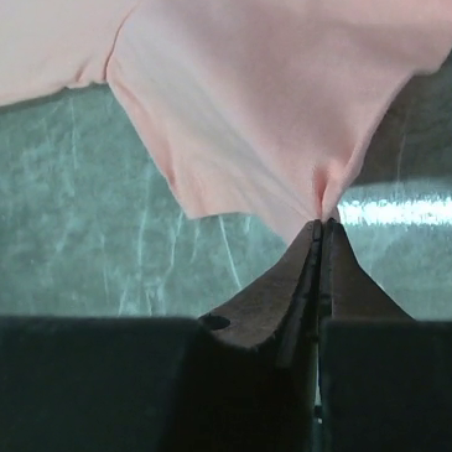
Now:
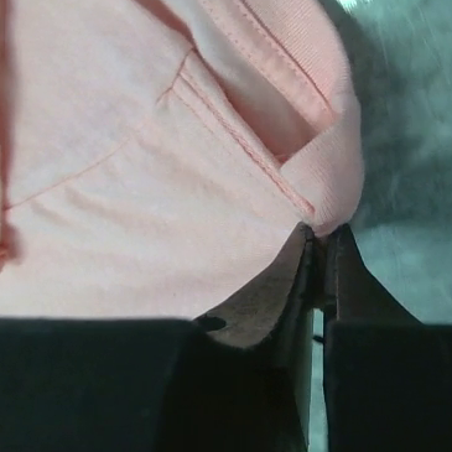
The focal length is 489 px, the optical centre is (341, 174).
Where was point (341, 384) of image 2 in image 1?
on the gripper
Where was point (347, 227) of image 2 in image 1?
on the gripper
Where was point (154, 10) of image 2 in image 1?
out of view
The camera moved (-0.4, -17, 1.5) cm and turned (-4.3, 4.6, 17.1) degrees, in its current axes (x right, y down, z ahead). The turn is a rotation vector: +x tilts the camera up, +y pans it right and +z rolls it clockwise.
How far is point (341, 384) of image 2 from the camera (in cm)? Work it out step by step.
In image 1: it moves with the camera, so can't triangulate
Depth by eye ≈ 3.1 cm
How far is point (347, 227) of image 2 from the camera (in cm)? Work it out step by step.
In image 1: it moves with the camera, so can't triangulate
Depth by eye ≈ 14.2 cm
